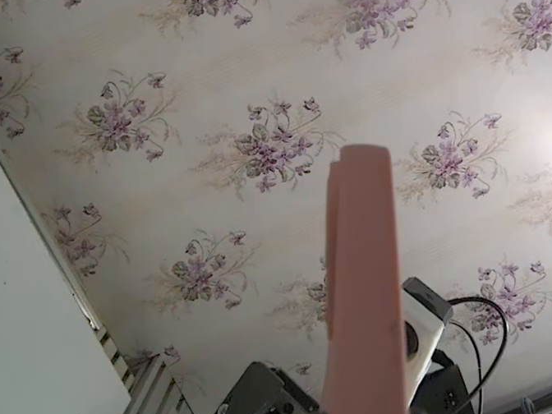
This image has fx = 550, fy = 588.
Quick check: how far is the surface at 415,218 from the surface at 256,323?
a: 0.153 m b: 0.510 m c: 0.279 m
c

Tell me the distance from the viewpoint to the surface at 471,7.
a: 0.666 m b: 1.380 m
a

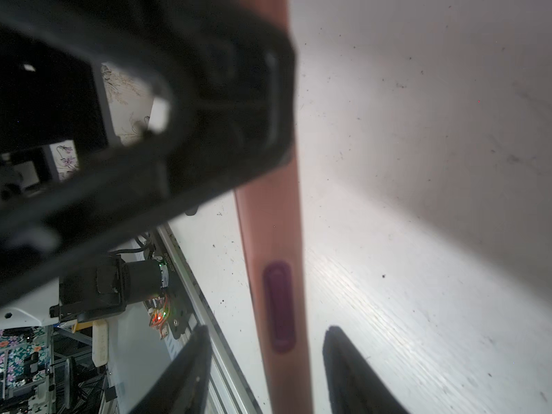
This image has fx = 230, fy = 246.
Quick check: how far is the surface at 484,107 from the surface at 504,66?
0.020 m

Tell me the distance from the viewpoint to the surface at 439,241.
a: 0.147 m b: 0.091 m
a

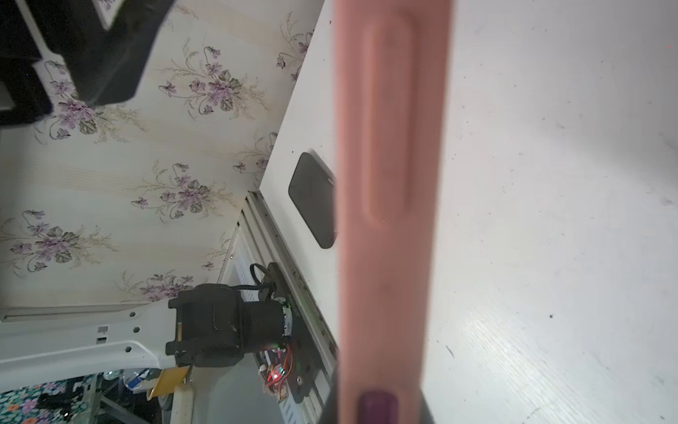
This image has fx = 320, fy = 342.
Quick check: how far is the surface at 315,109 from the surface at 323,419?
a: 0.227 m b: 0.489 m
b

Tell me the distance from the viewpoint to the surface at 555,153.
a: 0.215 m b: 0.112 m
a

